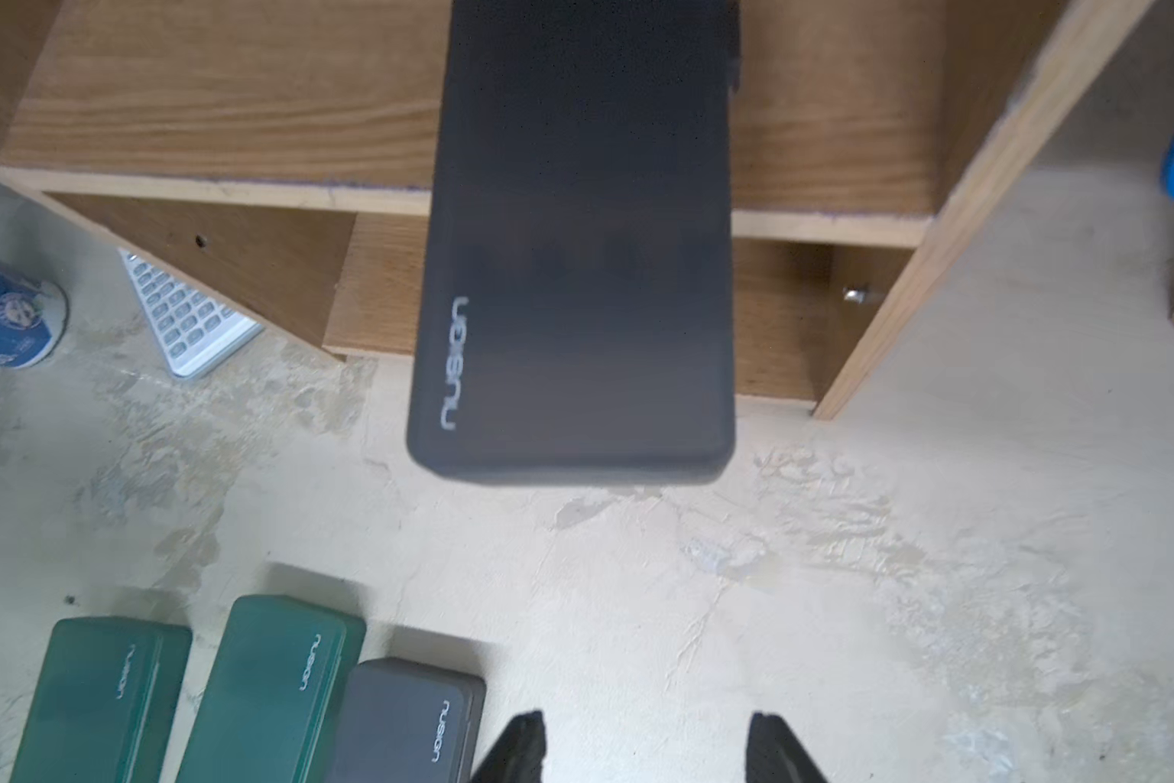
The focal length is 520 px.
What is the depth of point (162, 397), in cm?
36.5
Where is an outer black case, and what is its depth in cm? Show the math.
Position in the image: (573, 368)
Opposite edges: (428, 240), (730, 242)
Apparent span = √((730 − 428)² + (242 − 240)²) = 302 px
Actual span ≈ 6.6 cm
Distance = focal length × actual span / apparent span = 520 × 6.6 / 302 = 11.4 cm
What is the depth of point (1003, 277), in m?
0.296
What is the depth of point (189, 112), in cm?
17.1
